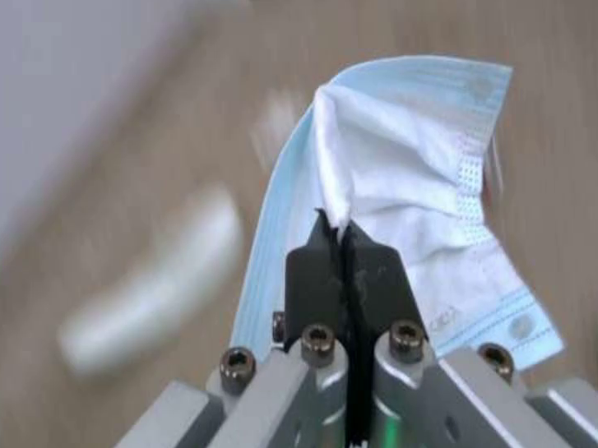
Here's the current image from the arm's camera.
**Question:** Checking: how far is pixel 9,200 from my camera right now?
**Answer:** 729 mm

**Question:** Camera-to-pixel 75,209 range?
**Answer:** 743 mm

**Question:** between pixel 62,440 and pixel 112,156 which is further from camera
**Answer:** Pixel 112,156

